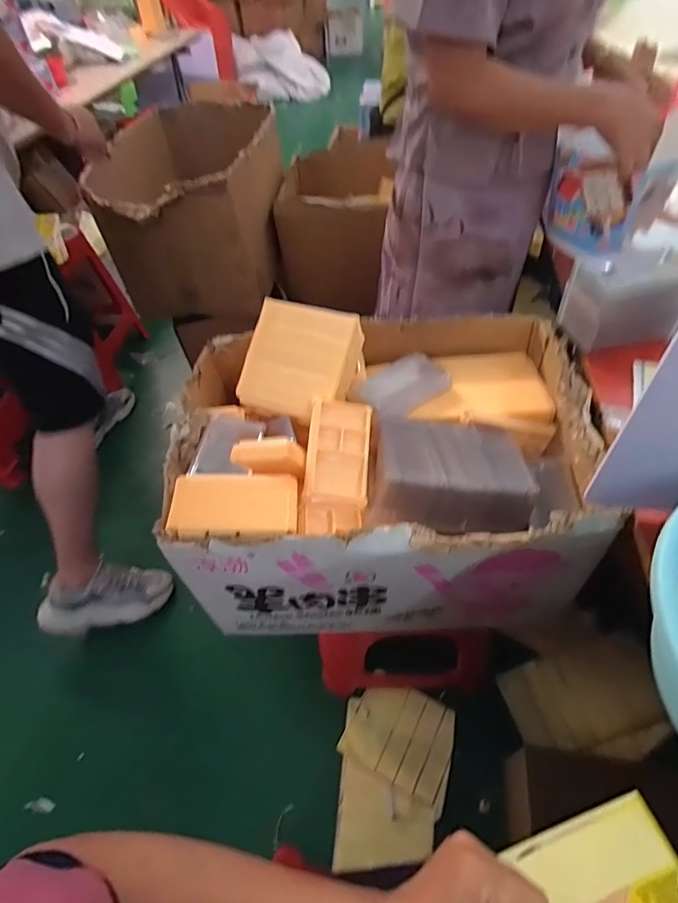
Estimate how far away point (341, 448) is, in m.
0.60
